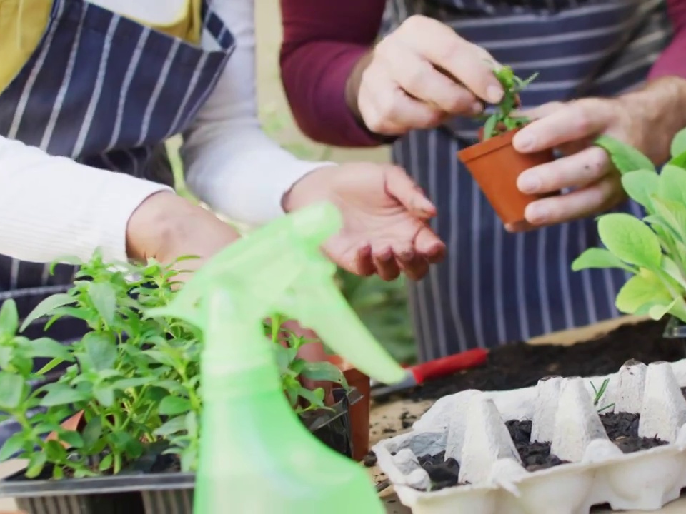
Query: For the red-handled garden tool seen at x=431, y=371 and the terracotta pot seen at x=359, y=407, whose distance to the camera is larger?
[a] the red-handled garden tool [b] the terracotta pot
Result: a
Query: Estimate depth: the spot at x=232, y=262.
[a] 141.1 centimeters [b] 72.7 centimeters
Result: b
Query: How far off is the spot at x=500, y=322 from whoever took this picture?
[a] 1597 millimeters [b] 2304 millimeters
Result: a
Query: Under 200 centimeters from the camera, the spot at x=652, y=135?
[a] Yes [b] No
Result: a
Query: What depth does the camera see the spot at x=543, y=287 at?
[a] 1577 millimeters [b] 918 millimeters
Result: a
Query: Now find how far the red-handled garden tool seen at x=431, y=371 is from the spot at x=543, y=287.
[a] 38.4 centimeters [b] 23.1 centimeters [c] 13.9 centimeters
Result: a
